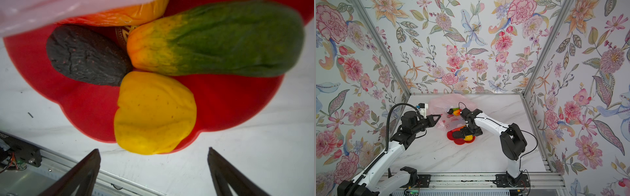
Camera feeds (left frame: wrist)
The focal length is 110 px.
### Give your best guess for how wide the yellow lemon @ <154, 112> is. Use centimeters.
I'd estimate 6.0 centimeters.

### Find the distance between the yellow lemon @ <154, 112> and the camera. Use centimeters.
7.7 centimeters or so.

